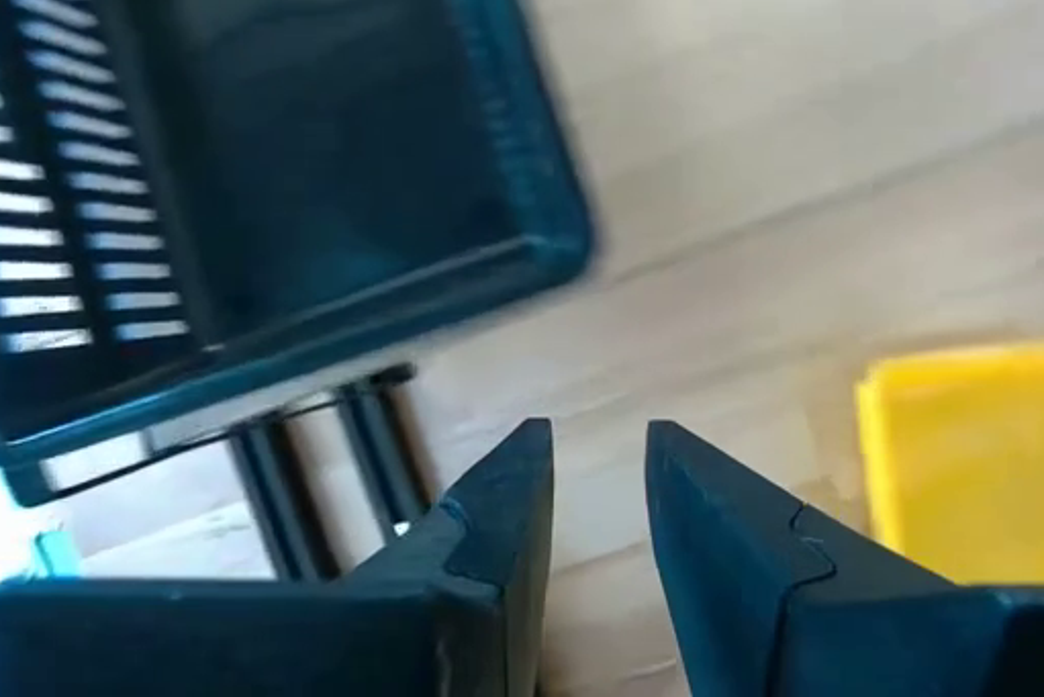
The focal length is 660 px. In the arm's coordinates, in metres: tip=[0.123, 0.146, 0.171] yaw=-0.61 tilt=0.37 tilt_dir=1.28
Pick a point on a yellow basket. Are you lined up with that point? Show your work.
Yellow basket: at (1028, 440)
Going straight down, the gripper lands at: (626, 379)
Gap right in the picture ≈ 0.168 m
Gap up in the picture ≈ -0.025 m
Picture right, in the arm's axes = (cos(yaw), sin(yaw)) = (cos(-0.61), sin(-0.61)) = (0.820, -0.573)
Picture up, in the arm's axes = (-sin(yaw), cos(yaw)) = (0.573, 0.820)
Move = gap right × picture right + gap up × picture up = 0.168 × (0.820, -0.573) + (-0.025) × (0.573, 0.820) = (0.123, -0.117) m
Target = tip + move = (0.123, 0.146) + (0.123, -0.117) = (0.246, 0.029) m
Length of the move = √(0.123² + (-0.117)²) = 0.170 m
Lined up (within 0.02 m)? 0.170 ≥ 0.02, so no
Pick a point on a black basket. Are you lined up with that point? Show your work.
Black basket: at (233, 166)
Going straight down, the gripper lands at: (626, 379)
Gap right in the picture ≈ -0.181 m
Gap up in the picture ≈ 0.100 m
Picture right, in the arm's axes = (cos(yaw), sin(yaw)) = (cos(-0.61), sin(-0.61)) = (0.820, -0.573)
Picture up, in the arm's axes = (-sin(yaw), cos(yaw)) = (0.573, 0.820)
Move = gap right × picture right + gap up × picture up = -0.181 × (0.820, -0.573) + 0.100 × (0.573, 0.820) = (-0.091, 0.186) m
Target = tip + move = (0.123, 0.146) + (-0.091, 0.186) = (0.032, 0.332) m
Length of the move = √((-0.091)² + 0.186²) = 0.207 m
Lined up (within 0.02 m)? 0.207 ≥ 0.02, so no
